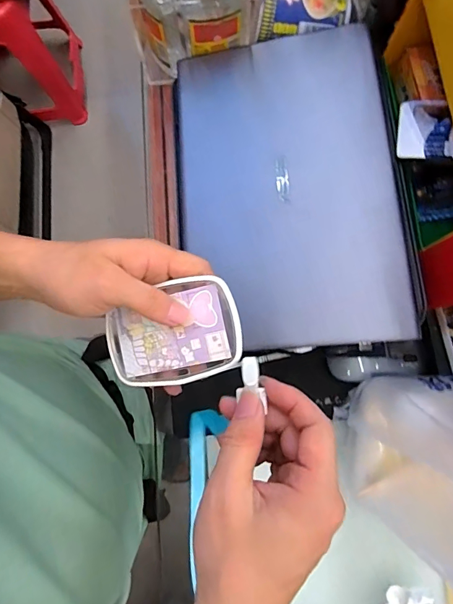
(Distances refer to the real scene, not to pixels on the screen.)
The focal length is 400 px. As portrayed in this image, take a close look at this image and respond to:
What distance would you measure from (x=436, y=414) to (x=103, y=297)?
0.961 ft

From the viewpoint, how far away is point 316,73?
43.3 centimetres

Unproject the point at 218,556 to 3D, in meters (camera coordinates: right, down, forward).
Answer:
(-0.004, 0.126, 0.206)

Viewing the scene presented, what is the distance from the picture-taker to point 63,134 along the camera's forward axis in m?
1.486

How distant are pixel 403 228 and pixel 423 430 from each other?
193mm

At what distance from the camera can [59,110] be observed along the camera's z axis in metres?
1.374

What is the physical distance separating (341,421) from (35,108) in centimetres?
146.9

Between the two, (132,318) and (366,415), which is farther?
(366,415)

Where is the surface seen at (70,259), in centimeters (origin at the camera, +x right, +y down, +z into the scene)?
(-10.6, -2.9, 26.6)

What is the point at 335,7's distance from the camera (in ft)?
1.437

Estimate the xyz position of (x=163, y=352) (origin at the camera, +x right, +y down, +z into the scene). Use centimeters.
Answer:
(-4.7, 3.6, 29.6)

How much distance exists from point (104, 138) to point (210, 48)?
3.776ft

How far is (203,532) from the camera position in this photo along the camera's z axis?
213 millimetres

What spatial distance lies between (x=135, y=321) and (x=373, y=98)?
0.342 metres

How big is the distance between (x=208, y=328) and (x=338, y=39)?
36.9 centimetres

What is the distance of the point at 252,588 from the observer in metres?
0.203

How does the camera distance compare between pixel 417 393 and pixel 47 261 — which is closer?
pixel 47 261

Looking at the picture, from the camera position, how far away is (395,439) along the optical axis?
353mm

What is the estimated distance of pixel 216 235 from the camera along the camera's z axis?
0.459 metres

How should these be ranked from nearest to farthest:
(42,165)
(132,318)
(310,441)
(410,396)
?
(310,441)
(132,318)
(410,396)
(42,165)

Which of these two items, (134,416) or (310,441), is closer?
(310,441)

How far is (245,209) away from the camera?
17.83 inches

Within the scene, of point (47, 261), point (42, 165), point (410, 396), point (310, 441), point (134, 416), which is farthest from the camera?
point (42, 165)
